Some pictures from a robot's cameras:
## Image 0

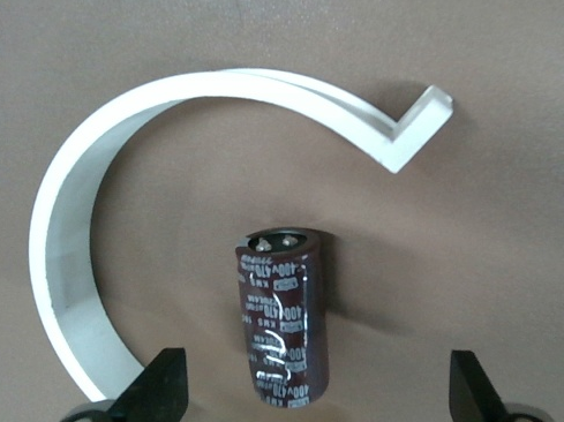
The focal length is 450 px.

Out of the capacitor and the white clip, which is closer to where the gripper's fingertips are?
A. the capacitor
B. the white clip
A. the capacitor
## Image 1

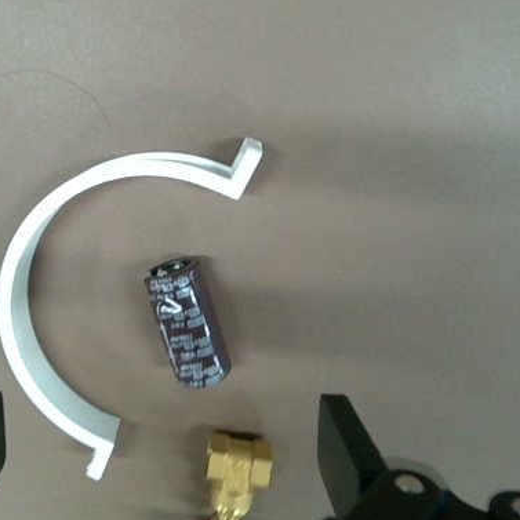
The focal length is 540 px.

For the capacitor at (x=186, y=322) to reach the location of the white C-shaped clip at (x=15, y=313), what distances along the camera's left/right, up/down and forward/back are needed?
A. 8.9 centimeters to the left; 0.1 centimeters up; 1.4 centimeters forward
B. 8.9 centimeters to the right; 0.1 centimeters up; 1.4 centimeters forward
A. 8.9 centimeters to the left; 0.1 centimeters up; 1.4 centimeters forward
